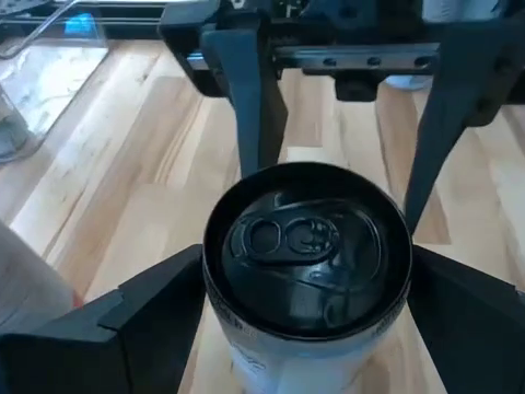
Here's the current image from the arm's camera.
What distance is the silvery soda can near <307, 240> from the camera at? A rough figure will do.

0.09 meters

